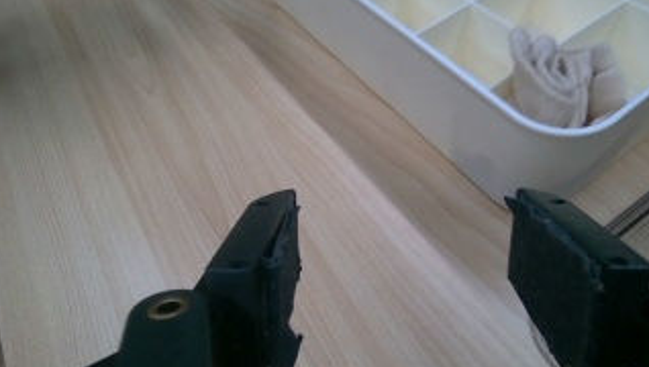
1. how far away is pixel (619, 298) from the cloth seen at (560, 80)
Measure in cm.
17.0 cm or so.
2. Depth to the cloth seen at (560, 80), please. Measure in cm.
20.4 cm from the camera.
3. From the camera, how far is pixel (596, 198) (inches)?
The camera is 8.7 in from pixel (596, 198).
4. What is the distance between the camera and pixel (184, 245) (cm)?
I'd estimate 25.2 cm.
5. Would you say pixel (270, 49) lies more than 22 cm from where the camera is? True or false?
True
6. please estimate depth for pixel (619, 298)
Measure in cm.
Around 6.3 cm.
